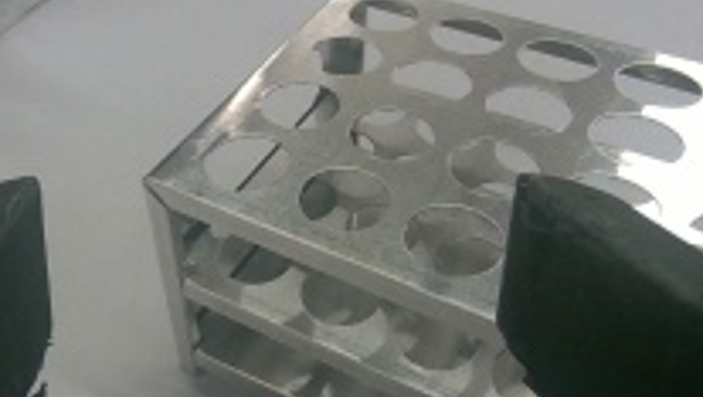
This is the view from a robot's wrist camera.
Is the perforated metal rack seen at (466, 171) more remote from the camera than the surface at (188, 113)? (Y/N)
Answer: N.
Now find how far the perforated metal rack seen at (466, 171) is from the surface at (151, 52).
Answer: 8 inches.
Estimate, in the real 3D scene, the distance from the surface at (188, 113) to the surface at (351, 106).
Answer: 5 inches.
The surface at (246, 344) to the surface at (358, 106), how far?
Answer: 3 inches.
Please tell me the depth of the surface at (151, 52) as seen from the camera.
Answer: 13 inches.
